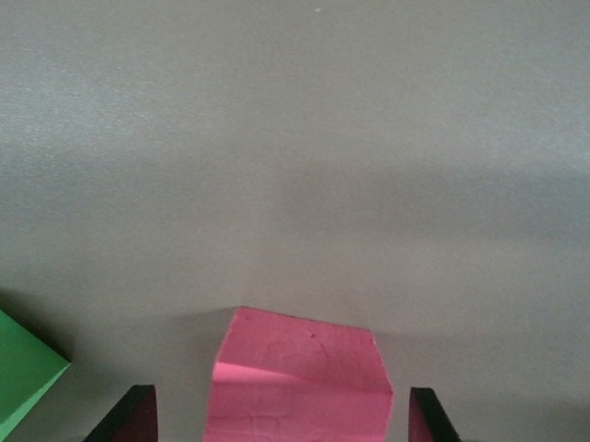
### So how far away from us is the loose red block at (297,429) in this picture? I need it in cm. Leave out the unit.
15

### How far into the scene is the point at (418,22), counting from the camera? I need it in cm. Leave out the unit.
19

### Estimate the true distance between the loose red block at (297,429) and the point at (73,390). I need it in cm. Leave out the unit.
12

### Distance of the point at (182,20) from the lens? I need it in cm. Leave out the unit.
19

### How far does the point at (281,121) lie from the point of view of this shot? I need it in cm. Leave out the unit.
20

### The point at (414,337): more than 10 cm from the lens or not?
Yes.

